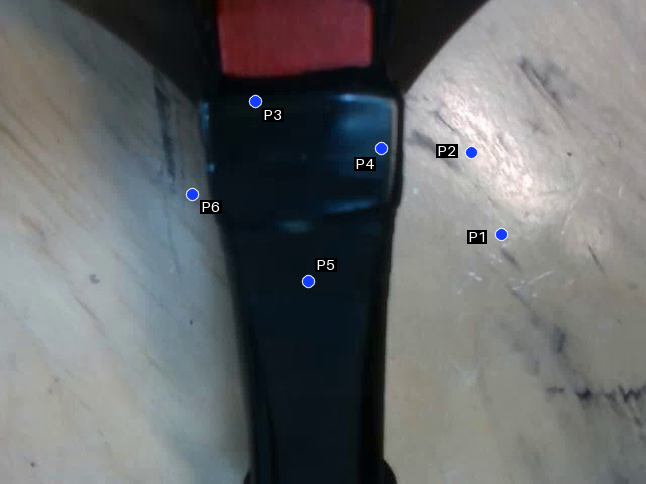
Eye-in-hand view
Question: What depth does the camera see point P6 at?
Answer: about 0.131 m

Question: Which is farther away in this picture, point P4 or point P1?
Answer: point P1

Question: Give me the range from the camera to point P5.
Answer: about 0.086 m

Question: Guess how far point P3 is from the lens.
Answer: about 0.080 m

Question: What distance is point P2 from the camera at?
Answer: about 0.136 m

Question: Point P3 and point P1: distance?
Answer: about 0.081 m

